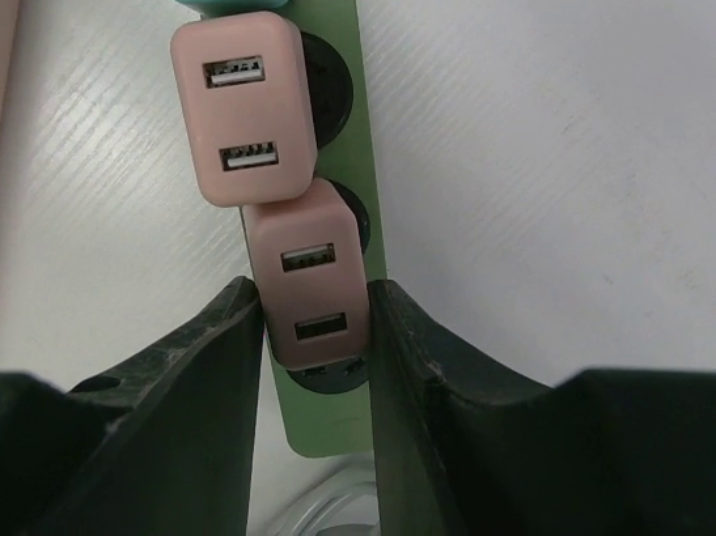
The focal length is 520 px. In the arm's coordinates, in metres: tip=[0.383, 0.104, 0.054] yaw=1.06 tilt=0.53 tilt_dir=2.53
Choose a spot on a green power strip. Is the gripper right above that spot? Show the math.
Green power strip: pixel (323, 424)
Going straight down, the gripper lands at: (316, 282)
Gap right in the image: about 0.003 m
Gap up in the image: about -0.065 m
Image right, in the arm's axes = (cos(yaw), sin(yaw)) = (cos(1.06), sin(1.06)) = (0.489, 0.872)
Image up, in the arm's axes = (-sin(yaw), cos(yaw)) = (-0.872, 0.489)
Move = gap right * image right + gap up * image up = 0.003 * (0.489, 0.872) + (-0.065) * (-0.872, 0.489) = (0.058, -0.029) m
Goal = tip + move = (0.383, 0.104) + (0.058, -0.029) = (0.441, 0.075) m
Length of the move = sqrt(0.058^2 + (-0.029)^2) = 0.065 m
Lined up (within 0.02 m)? 0.065 >= 0.02, so no
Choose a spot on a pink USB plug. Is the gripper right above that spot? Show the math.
Pink USB plug: pixel (304, 241)
Going straight down, the gripper lands at: (316, 282)
Gap right in the image: about -0.004 m
Gap up in the image: about 0.025 m
Image right, in the arm's axes = (cos(yaw), sin(yaw)) = (cos(1.06), sin(1.06)) = (0.489, 0.872)
Image up, in the arm's axes = (-sin(yaw), cos(yaw)) = (-0.872, 0.489)
Move = gap right * image right + gap up * image up = -0.004 * (0.489, 0.872) + 0.025 * (-0.872, 0.489) = (-0.024, 0.009) m
Goal = tip + move = (0.383, 0.104) + (-0.024, 0.009) = (0.359, 0.113) m
Length of the move = sqrt((-0.024)^2 + 0.009^2) = 0.026 m
Lined up (within 0.02 m)? 0.026 >= 0.02, so no
